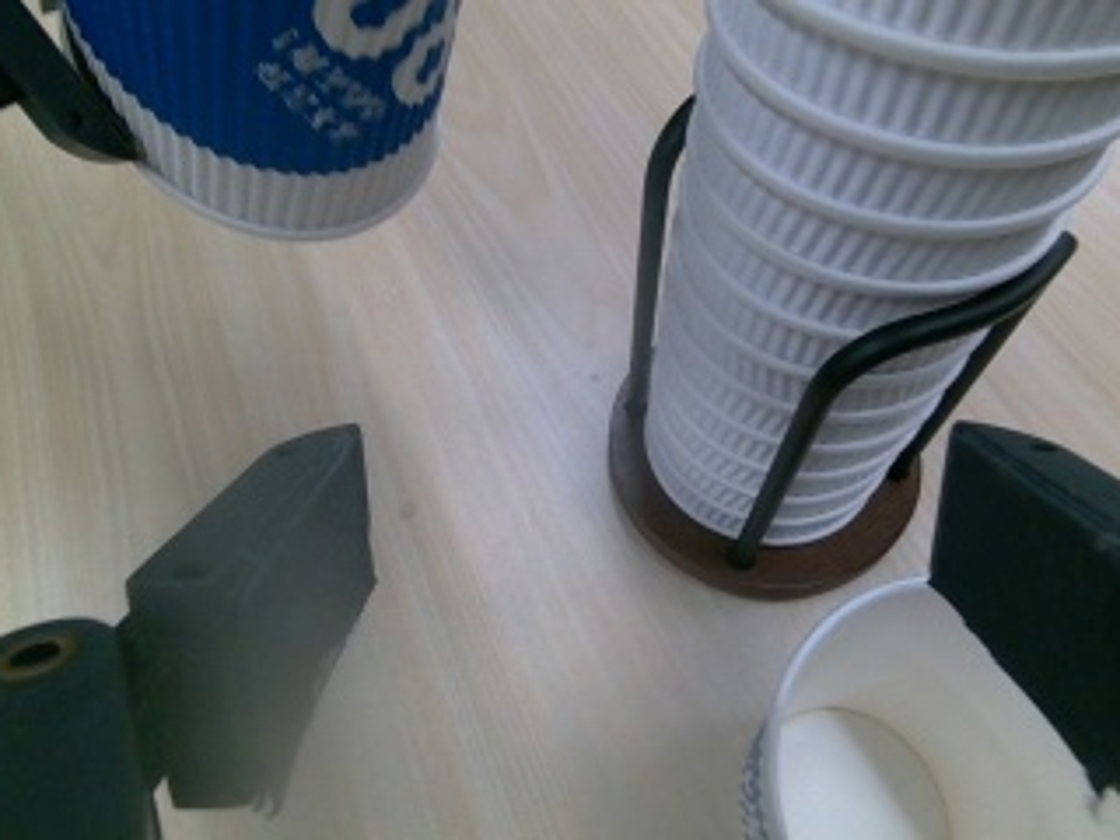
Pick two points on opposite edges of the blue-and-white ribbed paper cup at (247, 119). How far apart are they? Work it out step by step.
True size ≈ 5.8 cm
Edges: (127, 119), (435, 119)
Size in the image = 435 − 127 = 308 px
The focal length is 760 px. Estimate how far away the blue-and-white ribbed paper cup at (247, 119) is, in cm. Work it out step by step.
Distance from the camera = focal length × true size ÷ size in the image = 760 × 5.8 ÷ 308 = 14.3 cm
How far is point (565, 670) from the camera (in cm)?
23.6
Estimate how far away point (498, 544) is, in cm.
25.7
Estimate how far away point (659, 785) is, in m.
0.22
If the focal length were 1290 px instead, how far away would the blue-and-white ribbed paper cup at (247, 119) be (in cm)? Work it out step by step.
Distance from the camera = focal length × true size ÷ size in the image = 1290 × 5.8 ÷ 308 = 24.3 cm
